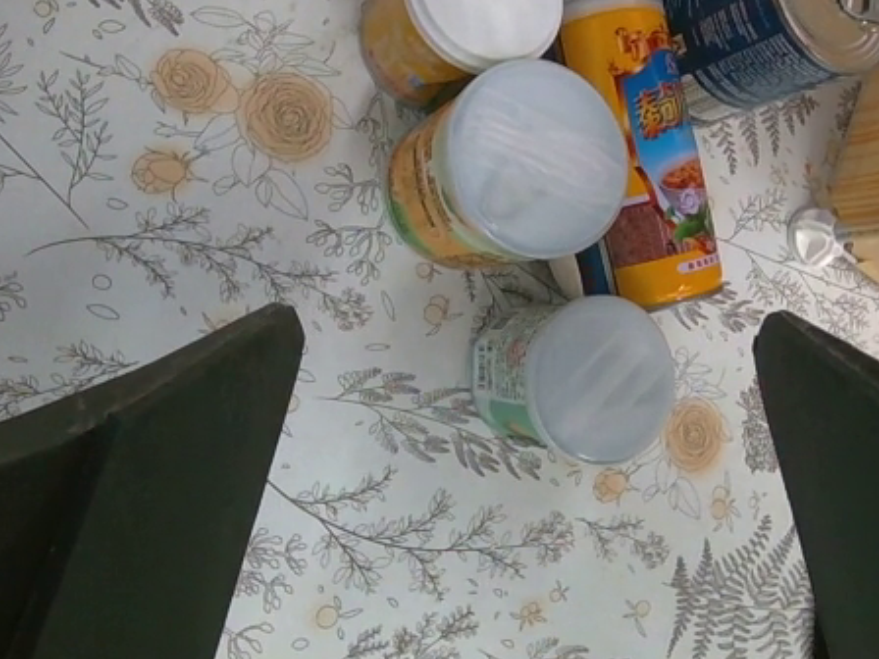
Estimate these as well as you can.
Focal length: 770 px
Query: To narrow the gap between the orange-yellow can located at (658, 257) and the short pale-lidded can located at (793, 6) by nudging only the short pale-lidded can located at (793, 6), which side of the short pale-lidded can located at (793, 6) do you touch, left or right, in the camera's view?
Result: right
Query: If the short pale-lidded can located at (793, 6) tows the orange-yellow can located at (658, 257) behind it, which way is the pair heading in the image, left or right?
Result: right
